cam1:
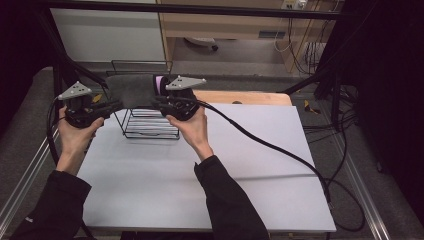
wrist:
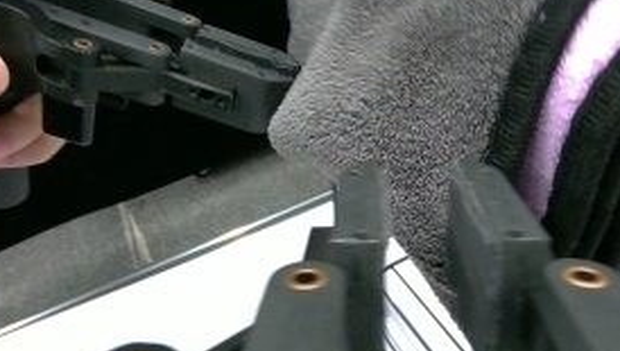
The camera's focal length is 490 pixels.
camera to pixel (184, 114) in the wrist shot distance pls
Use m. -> 1.34m
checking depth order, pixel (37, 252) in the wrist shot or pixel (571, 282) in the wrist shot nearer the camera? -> Pixel (571, 282) in the wrist shot
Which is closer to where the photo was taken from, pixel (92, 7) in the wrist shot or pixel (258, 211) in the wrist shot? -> Pixel (92, 7) in the wrist shot
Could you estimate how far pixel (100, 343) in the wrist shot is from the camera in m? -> 0.39m
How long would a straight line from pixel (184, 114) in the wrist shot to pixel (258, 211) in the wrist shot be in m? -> 0.34m
